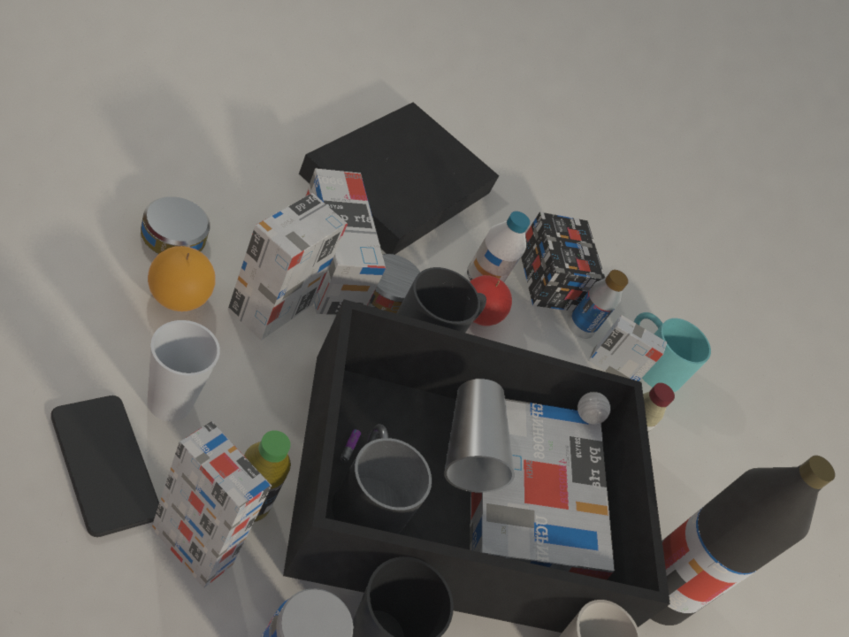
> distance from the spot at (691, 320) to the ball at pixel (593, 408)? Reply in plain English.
Straight-line distance, the spot at (691, 320) to the ball at pixel (593, 408): 43.3 cm.
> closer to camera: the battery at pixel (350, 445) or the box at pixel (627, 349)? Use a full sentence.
Between the battery at pixel (350, 445) and the box at pixel (627, 349), the lens is nearest to the battery.
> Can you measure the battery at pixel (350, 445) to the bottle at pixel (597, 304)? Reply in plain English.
Straight-line distance, the battery at pixel (350, 445) to the bottle at pixel (597, 304): 43.8 cm.
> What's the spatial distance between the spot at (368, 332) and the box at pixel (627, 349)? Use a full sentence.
The Euclidean distance from the spot at (368, 332) to the box at pixel (627, 349) measures 40.3 cm.
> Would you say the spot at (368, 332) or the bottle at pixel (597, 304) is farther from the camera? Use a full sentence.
In this photo, of the spot at (368, 332) and the bottle at pixel (597, 304), the more distant one is the bottle at pixel (597, 304).
